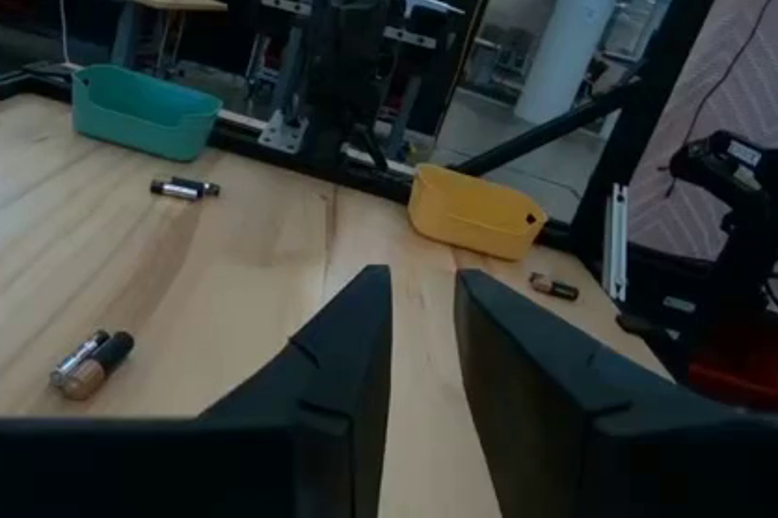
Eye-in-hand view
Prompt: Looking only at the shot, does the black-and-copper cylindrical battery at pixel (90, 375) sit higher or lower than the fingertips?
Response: lower

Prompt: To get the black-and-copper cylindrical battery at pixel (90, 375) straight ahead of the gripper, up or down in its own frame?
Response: down

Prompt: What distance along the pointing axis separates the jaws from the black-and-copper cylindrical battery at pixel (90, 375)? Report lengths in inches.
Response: about 6.6 inches

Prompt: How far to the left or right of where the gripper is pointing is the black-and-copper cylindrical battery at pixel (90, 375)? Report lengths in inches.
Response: 6.2 inches to the left

